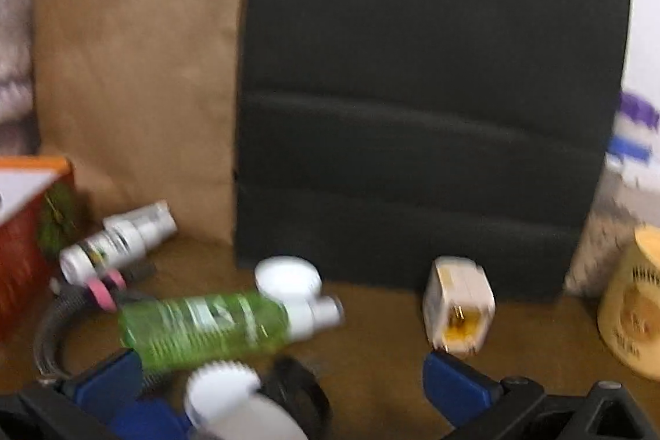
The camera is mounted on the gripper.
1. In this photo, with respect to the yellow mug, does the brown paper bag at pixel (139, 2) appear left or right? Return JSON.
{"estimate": "left"}
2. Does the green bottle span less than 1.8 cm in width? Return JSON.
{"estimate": false}
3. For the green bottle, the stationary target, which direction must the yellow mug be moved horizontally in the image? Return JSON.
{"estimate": "left"}
